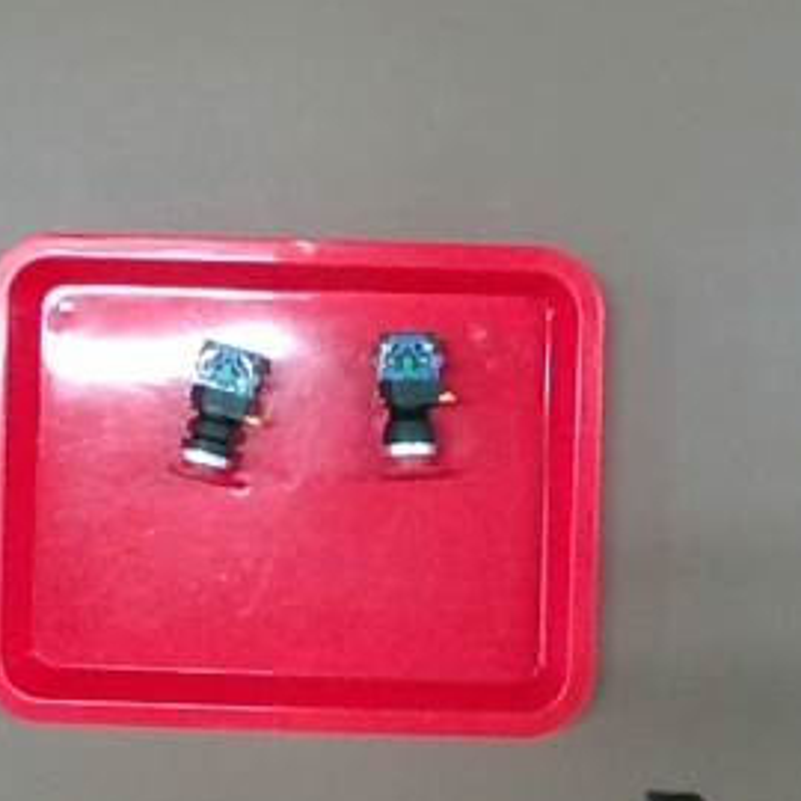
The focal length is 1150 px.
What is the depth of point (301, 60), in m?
0.649
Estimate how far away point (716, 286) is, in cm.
65.0
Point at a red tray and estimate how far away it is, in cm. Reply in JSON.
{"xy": [318, 591], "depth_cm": 64.9}
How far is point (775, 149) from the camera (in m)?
0.651
